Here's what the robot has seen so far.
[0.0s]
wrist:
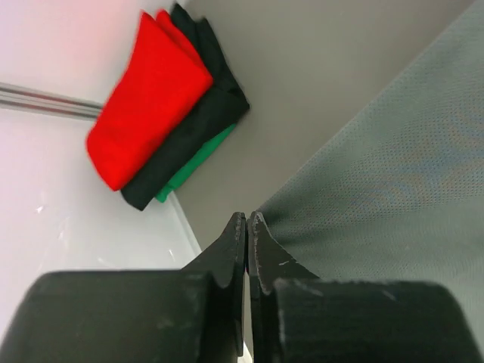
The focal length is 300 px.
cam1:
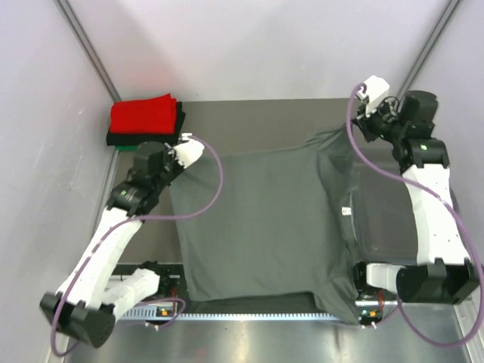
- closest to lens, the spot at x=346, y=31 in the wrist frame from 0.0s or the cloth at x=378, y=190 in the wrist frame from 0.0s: cloth at x=378, y=190 in the wrist frame from 0.0s
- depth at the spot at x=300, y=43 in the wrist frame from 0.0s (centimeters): 38.7
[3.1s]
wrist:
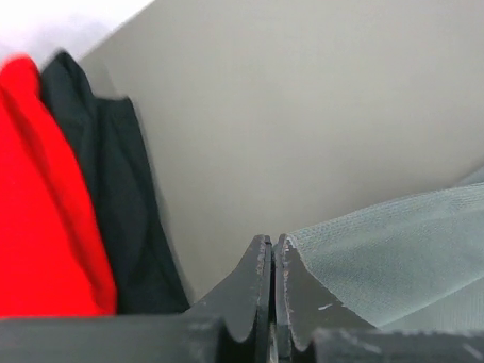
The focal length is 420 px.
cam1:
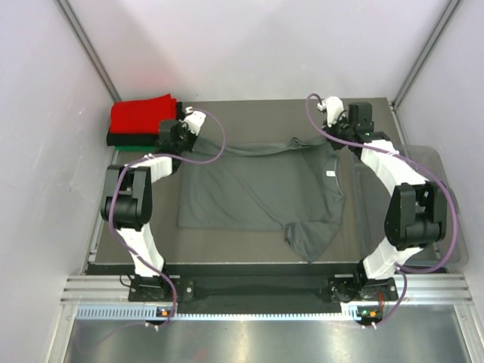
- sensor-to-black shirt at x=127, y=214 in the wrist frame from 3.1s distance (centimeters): 24.4
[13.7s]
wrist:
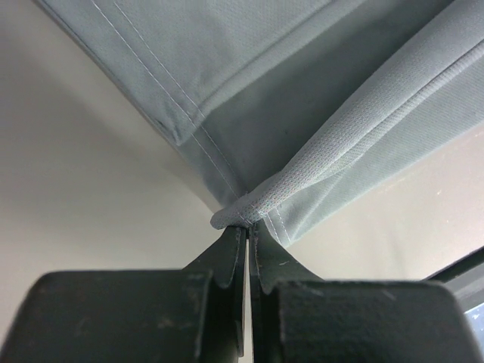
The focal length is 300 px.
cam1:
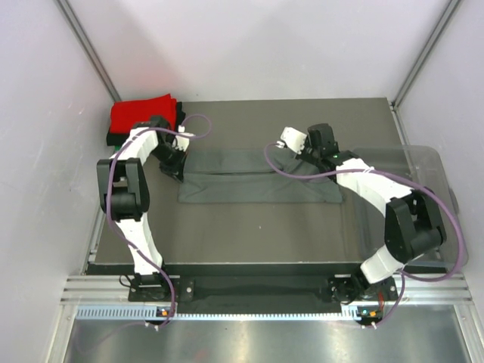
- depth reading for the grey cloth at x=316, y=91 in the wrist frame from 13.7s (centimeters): 15.8
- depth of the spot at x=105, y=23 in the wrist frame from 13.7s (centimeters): 11.3
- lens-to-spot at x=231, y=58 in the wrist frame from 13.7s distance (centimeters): 13.2
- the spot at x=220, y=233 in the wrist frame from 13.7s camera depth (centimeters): 20.4
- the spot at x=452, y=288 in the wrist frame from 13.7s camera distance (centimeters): 37.3
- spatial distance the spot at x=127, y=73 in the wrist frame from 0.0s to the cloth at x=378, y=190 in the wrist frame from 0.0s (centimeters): 46.6
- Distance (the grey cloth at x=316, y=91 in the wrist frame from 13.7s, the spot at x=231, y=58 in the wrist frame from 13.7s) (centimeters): 5.2
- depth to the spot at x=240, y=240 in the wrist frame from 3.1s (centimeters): 24.7
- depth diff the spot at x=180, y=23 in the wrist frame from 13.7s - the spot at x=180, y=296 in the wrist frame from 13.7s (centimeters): 8.8
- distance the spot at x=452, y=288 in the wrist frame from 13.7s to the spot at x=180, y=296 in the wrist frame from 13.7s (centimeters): 45.3
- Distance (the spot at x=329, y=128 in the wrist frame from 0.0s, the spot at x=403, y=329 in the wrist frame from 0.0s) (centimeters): 35.3
